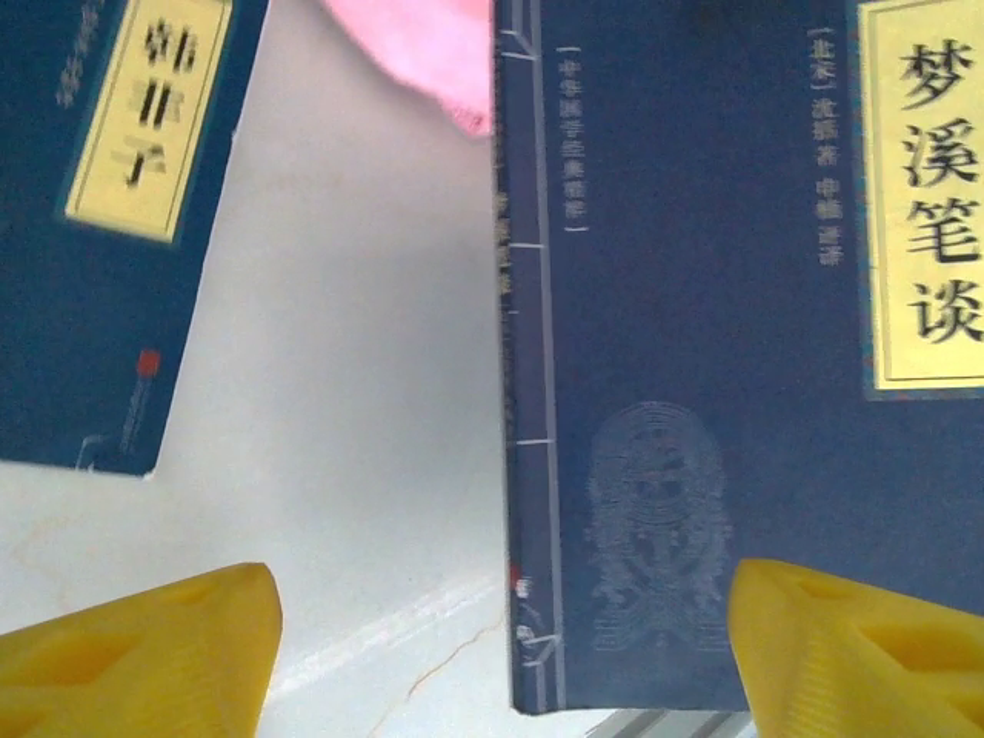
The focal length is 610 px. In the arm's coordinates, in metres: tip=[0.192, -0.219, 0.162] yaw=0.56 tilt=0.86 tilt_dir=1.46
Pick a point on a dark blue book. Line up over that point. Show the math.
Dark blue book: at (743, 265)
Where the gripper would land: (256, 532)
Offset right in the image ≈ 0.070 m
Offset up in the image ≈ 0.067 m
Image right, in the arm's axes = (cos(yaw), sin(yaw)) = (cos(0.56), sin(0.56)) = (0.847, 0.531)
Image up, in the arm's axes = (-sin(yaw), cos(yaw)) = (-0.531, 0.847)
Move = offset right × image right + offset up × image up = 0.070 × (0.847, 0.531) + 0.067 × (-0.531, 0.847) = (0.024, 0.094) m
Goal = tip + move = (0.192, -0.219) + (0.024, 0.094) = (0.216, -0.125) m
Length of the move = √(0.024² + 0.094²) = 0.097 m
Lined up to begin with (within 0.02 m)? 0.097 ≥ 0.02, so no
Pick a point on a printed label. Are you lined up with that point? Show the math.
Printed label: at (145, 129)
Where the gripper would land: (256, 532)
Offset right in the image ≈ -0.048 m
Offset up in the image ≈ 0.131 m
Image right, in the arm's axes = (cos(yaw), sin(yaw)) = (cos(0.56), sin(0.56)) = (0.847, 0.531)
Image up, in the arm's axes = (-sin(yaw), cos(yaw)) = (-0.531, 0.847)
Move = offset right × image right + offset up × image up = -0.048 × (0.847, 0.531) + 0.131 × (-0.531, 0.847) = (-0.110, 0.085) m
Goal = tip + move = (0.192, -0.219) + (-0.110, 0.085) = (0.082, -0.134) m
Length of the move = √((-0.110)² + 0.085²) = 0.139 m
Lined up (within 0.02 m)? 0.139 ≥ 0.02, so no
